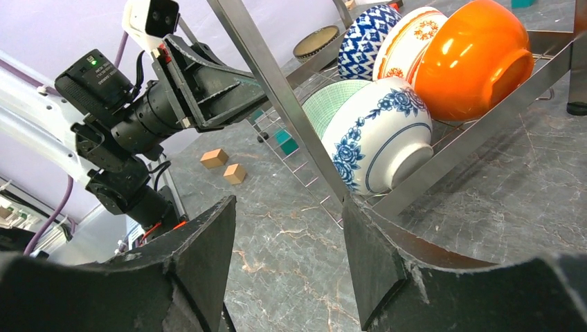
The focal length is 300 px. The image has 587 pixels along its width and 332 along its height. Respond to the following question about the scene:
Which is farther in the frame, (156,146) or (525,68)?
(156,146)

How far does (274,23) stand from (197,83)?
2.061 feet

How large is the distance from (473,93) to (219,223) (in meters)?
0.254

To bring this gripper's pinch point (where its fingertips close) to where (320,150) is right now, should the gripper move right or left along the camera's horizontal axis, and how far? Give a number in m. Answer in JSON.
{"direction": "right", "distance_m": 0.019}

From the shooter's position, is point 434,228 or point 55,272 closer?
point 55,272

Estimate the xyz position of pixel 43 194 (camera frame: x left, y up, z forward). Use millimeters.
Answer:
(615, -67, 734)

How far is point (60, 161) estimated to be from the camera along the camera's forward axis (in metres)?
0.444

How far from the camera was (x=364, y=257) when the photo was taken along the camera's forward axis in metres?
0.103

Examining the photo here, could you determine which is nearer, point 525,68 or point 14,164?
point 525,68

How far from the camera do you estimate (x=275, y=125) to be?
2.002ft

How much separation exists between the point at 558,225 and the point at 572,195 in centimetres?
3.3

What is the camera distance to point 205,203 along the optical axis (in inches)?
21.28

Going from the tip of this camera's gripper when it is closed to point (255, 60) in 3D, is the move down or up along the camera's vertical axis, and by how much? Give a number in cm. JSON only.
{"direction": "up", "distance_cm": 7.2}

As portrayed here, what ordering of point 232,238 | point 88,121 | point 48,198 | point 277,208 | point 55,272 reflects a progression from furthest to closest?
point 48,198
point 277,208
point 88,121
point 232,238
point 55,272

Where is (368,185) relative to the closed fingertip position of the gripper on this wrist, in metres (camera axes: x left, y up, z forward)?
(-0.068, 0.001, 0.109)

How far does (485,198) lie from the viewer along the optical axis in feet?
0.944

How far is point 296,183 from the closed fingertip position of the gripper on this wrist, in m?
0.300

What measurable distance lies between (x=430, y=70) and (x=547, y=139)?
0.486 feet

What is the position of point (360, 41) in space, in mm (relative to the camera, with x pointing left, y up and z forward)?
(-87, 158, 375)

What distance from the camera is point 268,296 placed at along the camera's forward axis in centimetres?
33.7

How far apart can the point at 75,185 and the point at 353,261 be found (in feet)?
2.795

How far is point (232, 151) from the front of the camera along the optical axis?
62.8 centimetres

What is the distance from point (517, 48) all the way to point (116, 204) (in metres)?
0.553

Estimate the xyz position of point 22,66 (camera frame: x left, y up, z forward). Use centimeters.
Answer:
(33.9, 12.7, 37.4)

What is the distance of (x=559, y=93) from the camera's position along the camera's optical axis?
0.326 metres

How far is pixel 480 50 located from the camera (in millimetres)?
249

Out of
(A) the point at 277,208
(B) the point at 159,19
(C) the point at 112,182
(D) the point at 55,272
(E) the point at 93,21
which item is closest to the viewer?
(D) the point at 55,272
